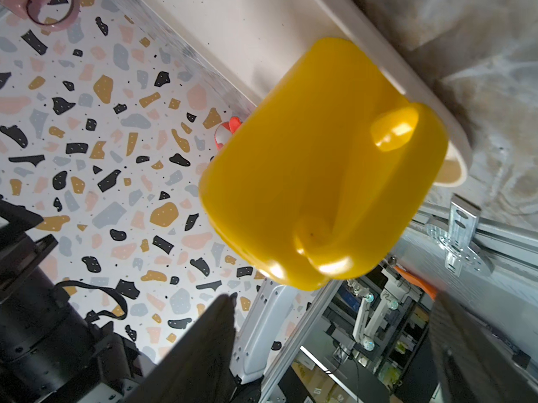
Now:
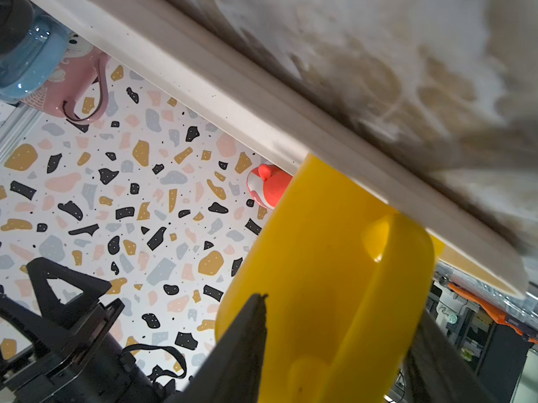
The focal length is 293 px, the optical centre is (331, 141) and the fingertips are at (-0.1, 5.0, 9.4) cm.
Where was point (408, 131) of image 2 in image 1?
out of view
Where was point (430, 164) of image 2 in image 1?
[408, 23]
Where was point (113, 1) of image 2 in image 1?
out of view
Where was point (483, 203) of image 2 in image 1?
[446, 71]
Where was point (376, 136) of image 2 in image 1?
out of view
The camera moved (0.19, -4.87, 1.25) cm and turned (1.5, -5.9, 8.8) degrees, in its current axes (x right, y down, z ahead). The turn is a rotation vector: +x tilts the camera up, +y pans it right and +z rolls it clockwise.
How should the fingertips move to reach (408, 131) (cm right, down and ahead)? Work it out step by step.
In image 1: out of view, so can't triangulate
Depth ≈ 7.9 cm
Right of the camera = (x - centre x) * depth / focal length = (408 - 331) * 7.9 / 293 = 2.1 cm
Down from the camera = (y - centre y) * depth / focal length = (131 - 141) * 7.9 / 293 = -0.3 cm
Offset = (right, down, depth) - fingertips = (2.1, -0.3, 7.9) - (-0.1, 5.0, 9.4) = (2.2, -5.3, -1.5) cm
Between the fingers? no
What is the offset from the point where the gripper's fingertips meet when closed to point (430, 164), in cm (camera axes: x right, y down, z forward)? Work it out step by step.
In image 1: (408, 23)
Lens distortion: small
Corrected for the turn = (408, 23) rotated by (-1.5, 5.9, -8.8) degrees = (421, 16)
Disparity in y = 16 - 164 = -148 px
Pixels from centre = 16 - 141 = -125 px
Depth = (focal length * move down - pixels from centre * move ahead) / disparity = (293 * (-4.87) - (-125) * 1.25) / (-148) = (-1426.91 - (-156.25)) / (-148) = -1270.66 / (-148) = 8.6 cm
Right of the camera = (x - centre x) * depth / focal length = (430 - 331) * 8.6 / 293 = 2.9 cm
Down from the camera = (y - centre y) * depth / focal length = (164 - 141) * 8.6 / 293 = 0.7 cm
Offset = (right, down, depth) - fingertips = (2.9, 0.7, 8.6) - (-0.1, 5.0, 9.4) = (3.0, -4.3, -0.8) cm
Between the fingers? no
